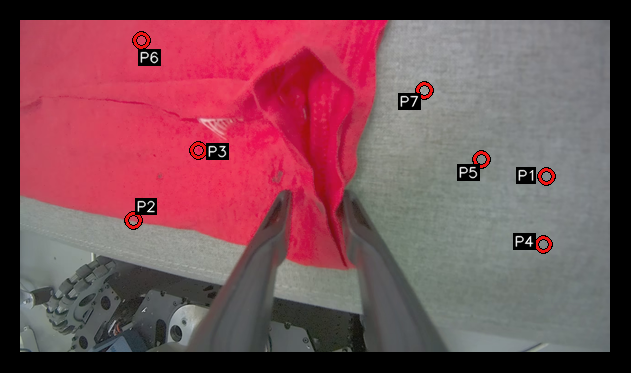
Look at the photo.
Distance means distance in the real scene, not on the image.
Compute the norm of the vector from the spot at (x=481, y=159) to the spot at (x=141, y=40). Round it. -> 20 cm
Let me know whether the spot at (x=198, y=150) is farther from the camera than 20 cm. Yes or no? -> No
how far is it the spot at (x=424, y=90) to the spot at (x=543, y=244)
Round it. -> 9 cm
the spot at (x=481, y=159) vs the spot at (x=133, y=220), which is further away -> The spot at (x=133, y=220)
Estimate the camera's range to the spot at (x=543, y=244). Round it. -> 10 cm
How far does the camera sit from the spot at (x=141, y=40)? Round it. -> 13 cm
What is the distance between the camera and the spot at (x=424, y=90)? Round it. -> 10 cm
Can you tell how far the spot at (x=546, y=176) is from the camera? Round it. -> 9 cm
